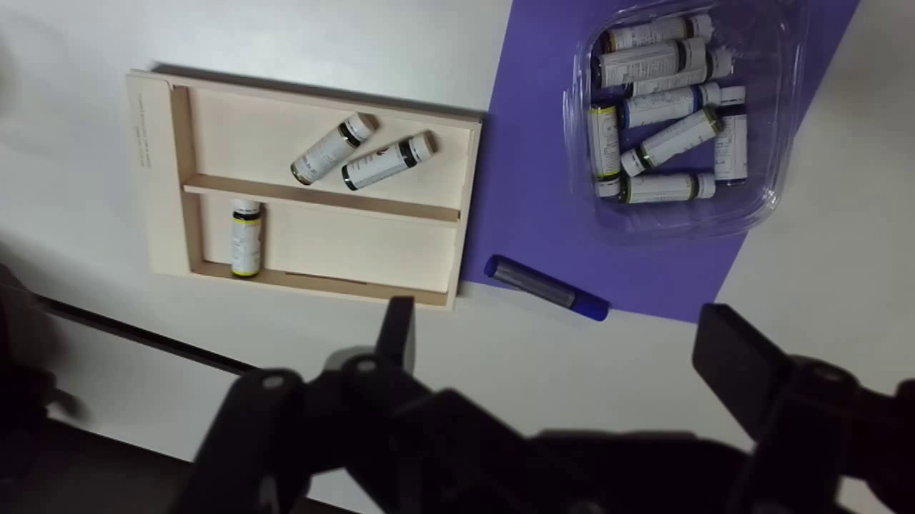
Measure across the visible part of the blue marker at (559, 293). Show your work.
Actual size ≈ 13.1 cm
Edge pixels: (486, 262), (607, 314)
Apparent size = √((607 − 486)² + (314 − 262)²) = 132 px
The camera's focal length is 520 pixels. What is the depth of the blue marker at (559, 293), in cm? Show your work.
Depth = focal length × actual size / apparent size = 520 × 13.1 / 132 = 51.6 cm
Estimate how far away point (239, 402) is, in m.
0.101
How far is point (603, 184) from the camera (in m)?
0.446
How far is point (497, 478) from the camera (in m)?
0.077
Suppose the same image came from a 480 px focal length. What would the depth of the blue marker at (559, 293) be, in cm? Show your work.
Depth = focal length × actual size / apparent size = 480 × 13.1 / 132 = 47.6 cm
